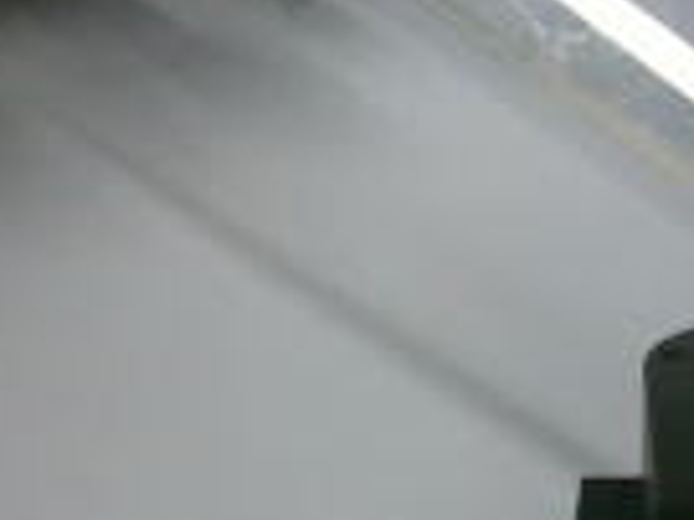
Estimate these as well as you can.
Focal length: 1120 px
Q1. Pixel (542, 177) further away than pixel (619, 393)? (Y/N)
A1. Y

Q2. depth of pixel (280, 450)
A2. approximately 16.6 cm

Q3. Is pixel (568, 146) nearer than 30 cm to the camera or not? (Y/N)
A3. Y

